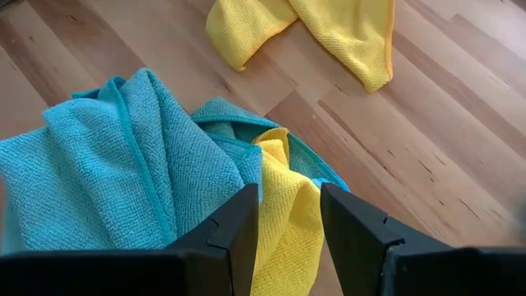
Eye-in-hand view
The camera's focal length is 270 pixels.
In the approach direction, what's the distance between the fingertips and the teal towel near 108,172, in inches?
The teal towel near 108,172 is 1.6 in ahead.
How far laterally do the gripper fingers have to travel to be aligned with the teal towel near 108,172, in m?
Roughly 0.103 m to the left.
